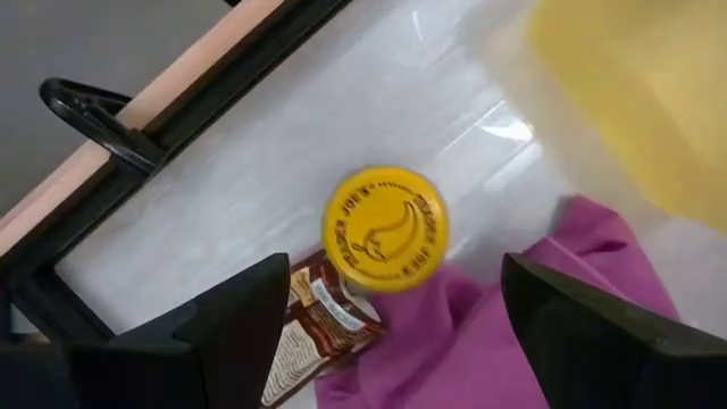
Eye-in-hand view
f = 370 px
[request] What's the camera's distance to the yellow-lidded spice jar?
(A) 38.8 cm
(B) 23.1 cm
[reply] (B) 23.1 cm
[request] fingers to the flat brown packet how far
(A) 9.6 cm
(B) 14.5 cm
[reply] (B) 14.5 cm
